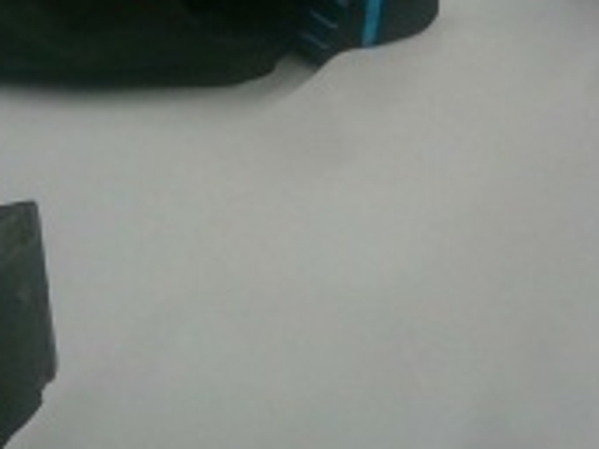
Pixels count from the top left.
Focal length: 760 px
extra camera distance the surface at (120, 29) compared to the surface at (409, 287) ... 48 millimeters
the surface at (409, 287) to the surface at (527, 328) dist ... 34 millimeters
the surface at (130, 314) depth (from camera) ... 196 millimeters
